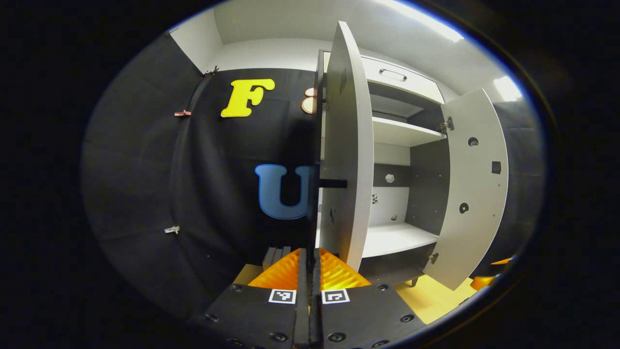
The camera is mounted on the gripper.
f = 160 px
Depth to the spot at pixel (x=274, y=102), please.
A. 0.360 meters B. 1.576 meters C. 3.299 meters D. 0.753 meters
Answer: D
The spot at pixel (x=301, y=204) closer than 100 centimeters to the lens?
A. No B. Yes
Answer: B
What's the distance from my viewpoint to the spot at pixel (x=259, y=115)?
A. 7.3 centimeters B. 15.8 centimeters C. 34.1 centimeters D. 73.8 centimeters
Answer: D
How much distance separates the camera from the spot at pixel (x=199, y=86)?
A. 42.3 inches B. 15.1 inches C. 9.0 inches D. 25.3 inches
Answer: D
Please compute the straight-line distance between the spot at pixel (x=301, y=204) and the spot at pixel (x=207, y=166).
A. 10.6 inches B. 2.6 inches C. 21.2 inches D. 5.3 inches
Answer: C
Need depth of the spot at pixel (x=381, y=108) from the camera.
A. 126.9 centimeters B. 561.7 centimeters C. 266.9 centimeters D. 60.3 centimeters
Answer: D
